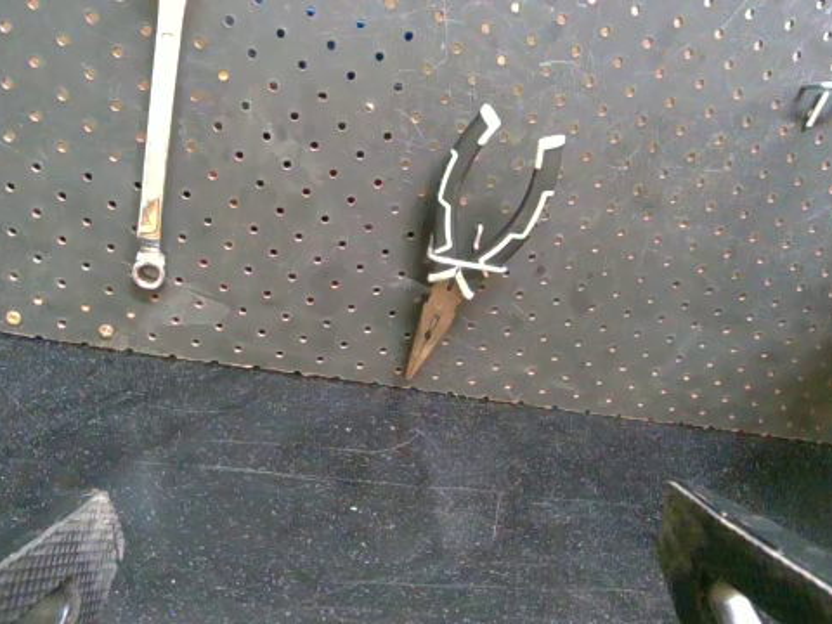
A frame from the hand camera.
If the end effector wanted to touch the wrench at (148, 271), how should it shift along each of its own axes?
15 cm left, 5 cm down, 23 cm forward

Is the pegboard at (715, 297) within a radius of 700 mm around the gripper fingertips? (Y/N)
Y

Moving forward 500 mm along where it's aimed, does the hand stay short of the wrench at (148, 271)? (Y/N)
N

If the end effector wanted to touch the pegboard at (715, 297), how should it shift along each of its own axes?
21 cm right, 8 cm down, 28 cm forward

